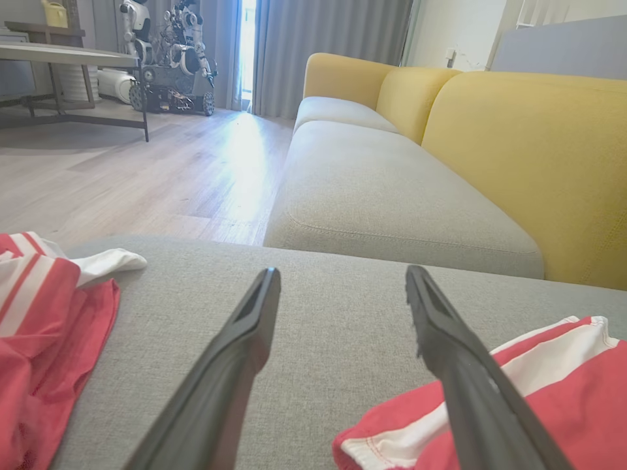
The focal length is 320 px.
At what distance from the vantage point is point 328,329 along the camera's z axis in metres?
0.280

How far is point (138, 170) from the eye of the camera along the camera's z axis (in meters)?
1.621

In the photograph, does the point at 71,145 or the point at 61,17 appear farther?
the point at 61,17

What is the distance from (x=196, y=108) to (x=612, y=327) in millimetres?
3363

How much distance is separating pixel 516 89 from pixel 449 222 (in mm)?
575

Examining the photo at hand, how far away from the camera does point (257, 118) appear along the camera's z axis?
3374 mm

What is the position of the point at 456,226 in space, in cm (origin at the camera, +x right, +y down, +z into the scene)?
(28.5, -1.8, 61.6)

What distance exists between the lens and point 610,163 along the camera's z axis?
1.764 ft

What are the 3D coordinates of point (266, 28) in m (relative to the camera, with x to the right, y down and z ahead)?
(-0.462, -2.076, 3.292)

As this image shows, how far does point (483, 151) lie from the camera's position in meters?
0.975

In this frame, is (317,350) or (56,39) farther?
(56,39)

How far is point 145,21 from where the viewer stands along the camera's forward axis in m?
3.038

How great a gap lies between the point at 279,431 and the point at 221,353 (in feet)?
0.516

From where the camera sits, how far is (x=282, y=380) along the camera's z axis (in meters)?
0.230

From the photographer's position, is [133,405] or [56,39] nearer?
[133,405]

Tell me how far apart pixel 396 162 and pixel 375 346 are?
77.9 cm

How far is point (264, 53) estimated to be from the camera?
3.390 meters
